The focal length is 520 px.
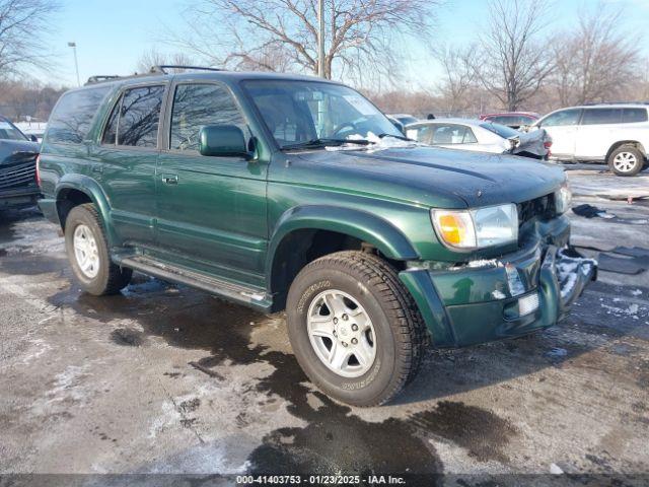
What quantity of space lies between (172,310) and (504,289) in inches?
118

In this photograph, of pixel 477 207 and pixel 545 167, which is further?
pixel 545 167

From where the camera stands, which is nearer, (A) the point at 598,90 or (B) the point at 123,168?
(B) the point at 123,168

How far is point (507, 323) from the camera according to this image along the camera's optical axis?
2.65 metres

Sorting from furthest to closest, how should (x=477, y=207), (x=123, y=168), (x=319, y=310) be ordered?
(x=123, y=168), (x=319, y=310), (x=477, y=207)

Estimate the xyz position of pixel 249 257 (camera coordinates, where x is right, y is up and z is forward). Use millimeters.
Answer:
(-484, -89, 3373)

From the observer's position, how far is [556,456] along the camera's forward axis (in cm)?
252

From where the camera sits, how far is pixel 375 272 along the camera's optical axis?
2.75 meters

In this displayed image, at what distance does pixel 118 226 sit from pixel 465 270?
305cm

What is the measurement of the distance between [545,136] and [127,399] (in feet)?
33.0

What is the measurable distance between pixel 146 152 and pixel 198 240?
91cm

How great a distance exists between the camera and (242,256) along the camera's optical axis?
11.2 feet

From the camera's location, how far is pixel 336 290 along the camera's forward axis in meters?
2.92

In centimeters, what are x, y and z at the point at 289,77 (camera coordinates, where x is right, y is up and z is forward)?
(-26, 125, 391)

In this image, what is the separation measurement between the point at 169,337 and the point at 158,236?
78cm

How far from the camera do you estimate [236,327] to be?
416 cm

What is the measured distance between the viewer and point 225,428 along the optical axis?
2779mm

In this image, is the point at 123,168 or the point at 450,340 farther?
the point at 123,168

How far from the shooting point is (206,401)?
305cm

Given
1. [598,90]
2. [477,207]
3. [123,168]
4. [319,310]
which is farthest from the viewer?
[598,90]

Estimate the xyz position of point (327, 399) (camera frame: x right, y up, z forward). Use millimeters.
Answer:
(15, -919, 3064)

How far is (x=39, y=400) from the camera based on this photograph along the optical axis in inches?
122

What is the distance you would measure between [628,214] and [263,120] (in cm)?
699
